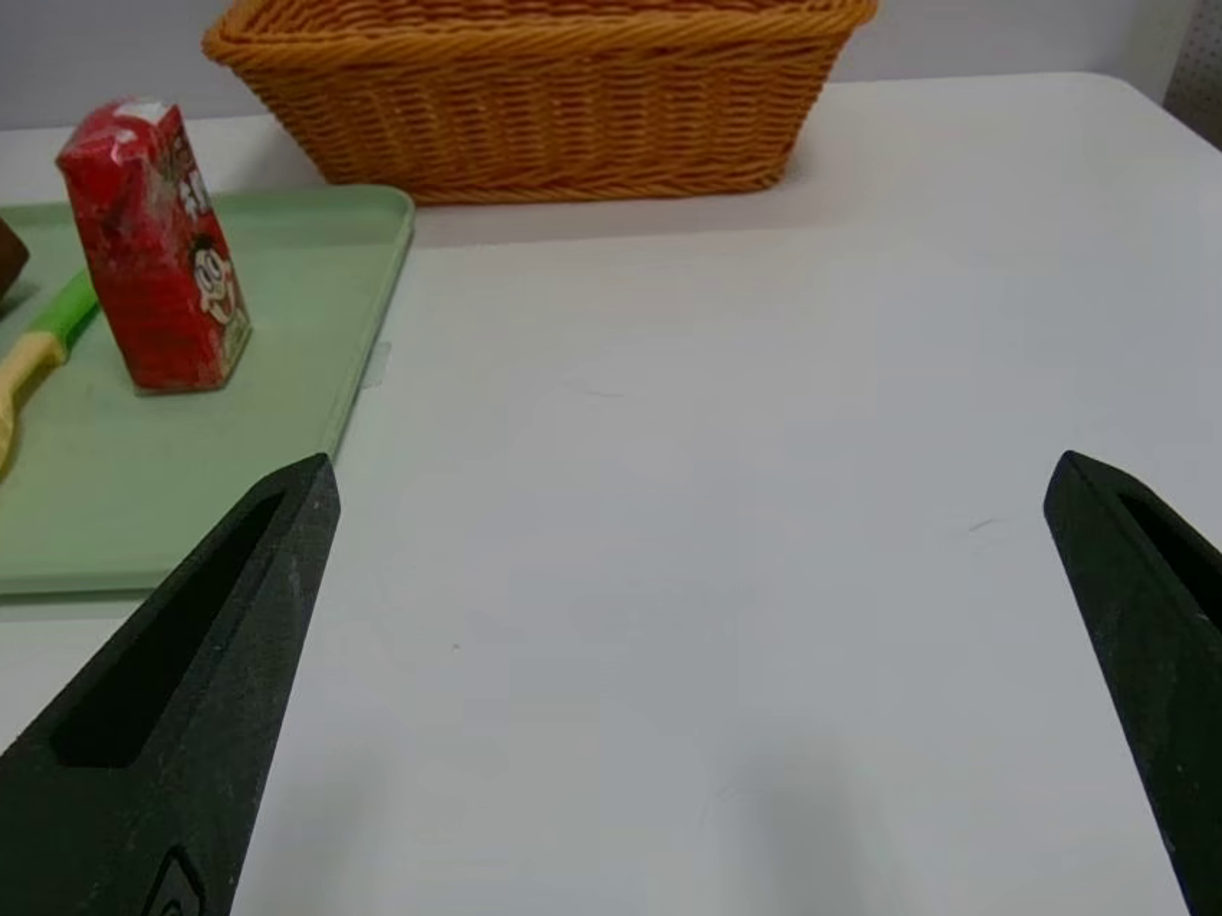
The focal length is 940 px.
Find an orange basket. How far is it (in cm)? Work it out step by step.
Location: (557, 107)
Endpoints: (263, 102), (814, 102)
Size in the image = 814 - 263 = 551 px
Physical size ~ 24.6 cm
Depth = focal length * physical size / size in the image = 940 * 24.6 / 551 = 42.0 cm
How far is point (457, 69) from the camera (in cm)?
39.5
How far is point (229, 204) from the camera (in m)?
0.460
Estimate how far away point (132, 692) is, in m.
0.081
